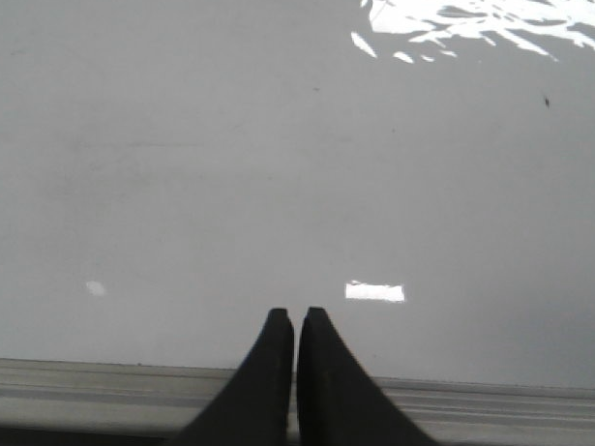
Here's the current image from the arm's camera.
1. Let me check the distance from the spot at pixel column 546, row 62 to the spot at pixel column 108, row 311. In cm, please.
17.4 cm
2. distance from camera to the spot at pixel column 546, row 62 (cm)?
16.5 cm
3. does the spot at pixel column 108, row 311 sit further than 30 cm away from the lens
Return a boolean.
false
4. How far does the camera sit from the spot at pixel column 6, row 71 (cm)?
17.8 cm
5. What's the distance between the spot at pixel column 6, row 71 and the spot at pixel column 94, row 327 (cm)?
10.1 cm
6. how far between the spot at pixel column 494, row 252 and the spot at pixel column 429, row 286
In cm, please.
2.5 cm
